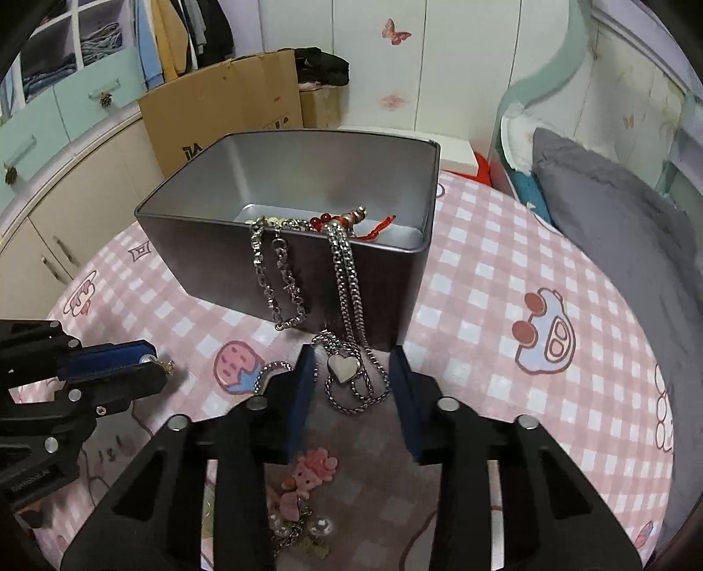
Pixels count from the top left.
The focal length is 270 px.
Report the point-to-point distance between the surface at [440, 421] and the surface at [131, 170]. 1.029 m
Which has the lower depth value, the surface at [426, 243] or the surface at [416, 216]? the surface at [426, 243]
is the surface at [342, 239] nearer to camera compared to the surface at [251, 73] yes
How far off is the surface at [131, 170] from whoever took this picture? 0.624 m
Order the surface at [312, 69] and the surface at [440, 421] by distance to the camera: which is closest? the surface at [440, 421]
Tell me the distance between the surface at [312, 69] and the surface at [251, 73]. 0.373 m
